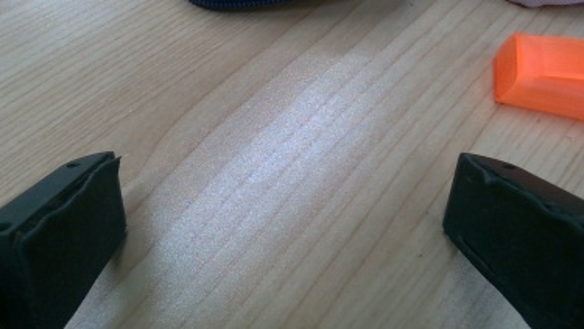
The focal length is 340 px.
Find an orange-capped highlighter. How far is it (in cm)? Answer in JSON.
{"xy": [544, 64], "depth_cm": 10.4}
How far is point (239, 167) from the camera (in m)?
0.105
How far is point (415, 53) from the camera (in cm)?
12.3
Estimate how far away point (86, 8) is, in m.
0.130
